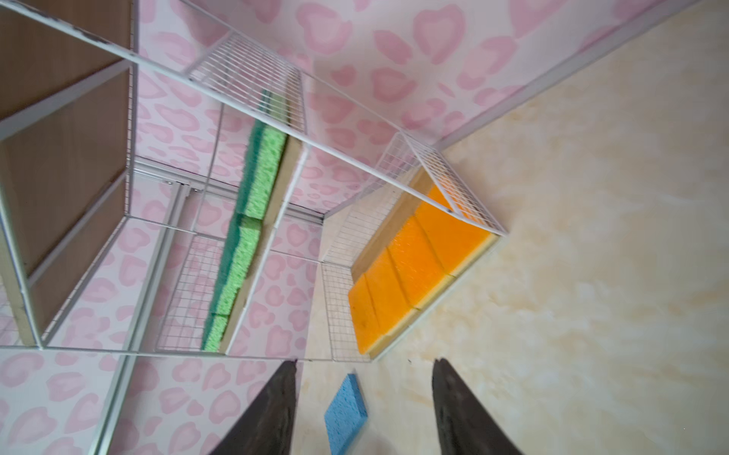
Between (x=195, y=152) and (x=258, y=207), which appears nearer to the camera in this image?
(x=258, y=207)

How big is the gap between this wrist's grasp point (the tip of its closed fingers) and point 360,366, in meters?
0.43

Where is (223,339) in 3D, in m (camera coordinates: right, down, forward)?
(-0.170, 0.127, 0.313)

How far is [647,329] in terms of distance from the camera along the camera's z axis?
0.19 m

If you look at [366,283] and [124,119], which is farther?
[366,283]

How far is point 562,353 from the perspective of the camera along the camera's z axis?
9.02 inches

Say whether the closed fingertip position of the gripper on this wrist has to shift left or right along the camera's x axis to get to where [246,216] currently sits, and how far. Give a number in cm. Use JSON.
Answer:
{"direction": "left", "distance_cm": 9.5}

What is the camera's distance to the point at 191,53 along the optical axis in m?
0.36

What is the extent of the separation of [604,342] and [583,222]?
0.321ft

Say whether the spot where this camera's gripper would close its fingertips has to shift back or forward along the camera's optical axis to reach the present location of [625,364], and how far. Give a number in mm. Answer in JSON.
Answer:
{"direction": "forward", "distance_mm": 100}

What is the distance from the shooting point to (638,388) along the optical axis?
187mm

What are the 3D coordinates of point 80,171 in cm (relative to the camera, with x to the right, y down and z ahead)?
(-26.9, -5.2, 24.3)

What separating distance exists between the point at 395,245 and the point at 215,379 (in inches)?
24.09

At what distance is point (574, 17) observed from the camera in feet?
0.86

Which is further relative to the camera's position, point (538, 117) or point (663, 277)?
point (538, 117)

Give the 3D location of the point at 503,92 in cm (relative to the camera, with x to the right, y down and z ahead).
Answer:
(19.4, -17.6, 35.0)

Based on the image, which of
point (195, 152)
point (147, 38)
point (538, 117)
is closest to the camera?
point (538, 117)

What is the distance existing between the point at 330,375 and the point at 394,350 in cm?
23.0

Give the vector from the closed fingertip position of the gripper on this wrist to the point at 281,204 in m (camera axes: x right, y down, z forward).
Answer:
(-0.064, -0.069, 0.111)

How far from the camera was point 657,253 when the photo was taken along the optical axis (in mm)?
194

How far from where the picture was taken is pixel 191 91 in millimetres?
426

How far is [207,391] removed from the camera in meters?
0.65

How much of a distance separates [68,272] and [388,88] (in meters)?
0.43

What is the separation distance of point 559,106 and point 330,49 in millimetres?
277

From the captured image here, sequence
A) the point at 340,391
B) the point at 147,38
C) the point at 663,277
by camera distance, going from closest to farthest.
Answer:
the point at 663,277, the point at 147,38, the point at 340,391

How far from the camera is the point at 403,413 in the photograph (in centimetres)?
36.8

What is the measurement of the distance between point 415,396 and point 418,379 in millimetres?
21
